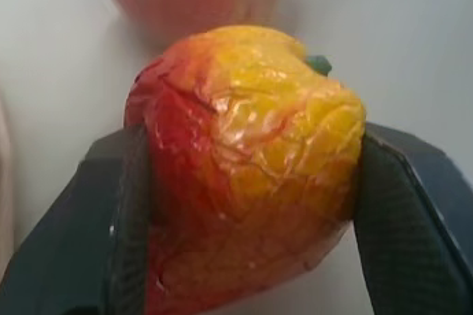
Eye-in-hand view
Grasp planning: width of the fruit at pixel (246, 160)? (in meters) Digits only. 0.034
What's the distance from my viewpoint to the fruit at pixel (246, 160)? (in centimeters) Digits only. 8.4
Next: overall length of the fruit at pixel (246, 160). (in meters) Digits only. 0.049
